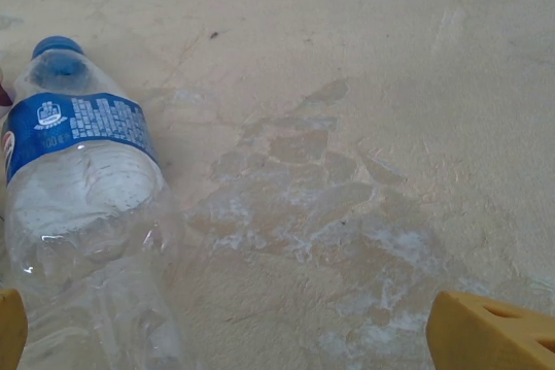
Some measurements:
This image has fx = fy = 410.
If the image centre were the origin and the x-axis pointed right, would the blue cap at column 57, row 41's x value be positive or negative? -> negative
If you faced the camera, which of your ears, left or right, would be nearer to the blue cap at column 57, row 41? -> right
